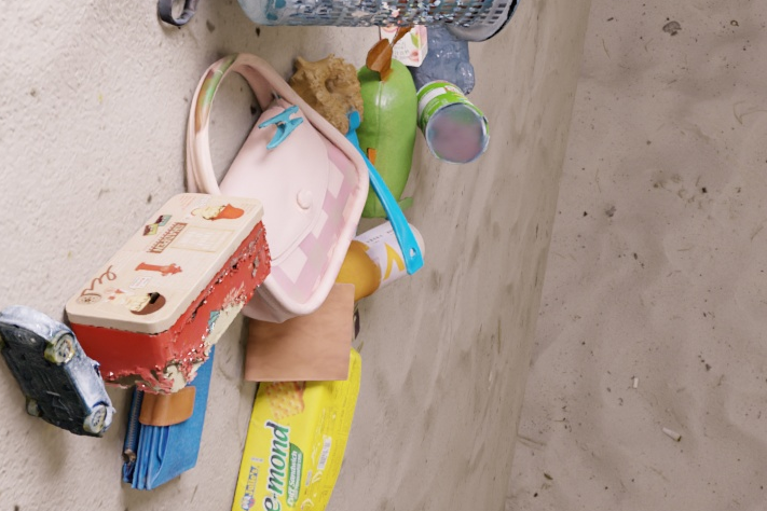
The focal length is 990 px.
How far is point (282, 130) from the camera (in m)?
0.850
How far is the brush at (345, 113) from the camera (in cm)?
102.3
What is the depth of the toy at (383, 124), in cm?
115.4
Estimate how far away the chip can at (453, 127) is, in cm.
116.1
